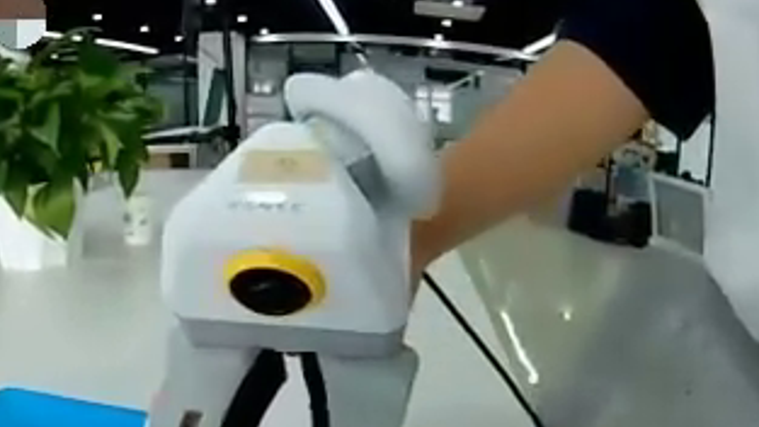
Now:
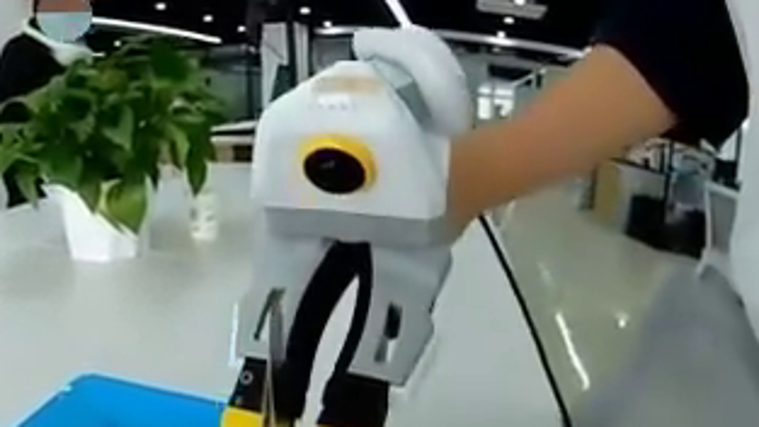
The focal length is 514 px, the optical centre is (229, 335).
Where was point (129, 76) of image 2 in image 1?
[58, 75]
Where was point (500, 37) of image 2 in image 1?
[438, 40]
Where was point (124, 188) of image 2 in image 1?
[52, 190]
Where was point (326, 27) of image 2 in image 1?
[263, 35]
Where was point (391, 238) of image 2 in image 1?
moved
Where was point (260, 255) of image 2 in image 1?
moved
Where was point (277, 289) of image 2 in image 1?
moved
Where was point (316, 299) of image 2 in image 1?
moved
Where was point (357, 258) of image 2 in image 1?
moved
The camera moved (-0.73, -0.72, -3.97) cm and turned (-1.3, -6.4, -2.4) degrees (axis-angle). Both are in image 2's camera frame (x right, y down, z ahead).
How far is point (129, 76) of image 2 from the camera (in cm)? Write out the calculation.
In image 1: (58, 75)
Lens distortion: too large to triangulate
Depth by eye ~ 68.0 cm
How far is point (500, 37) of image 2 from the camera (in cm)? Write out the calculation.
In image 1: (438, 40)
Lens distortion: too large to triangulate
Depth by eye ~ 453.0 cm
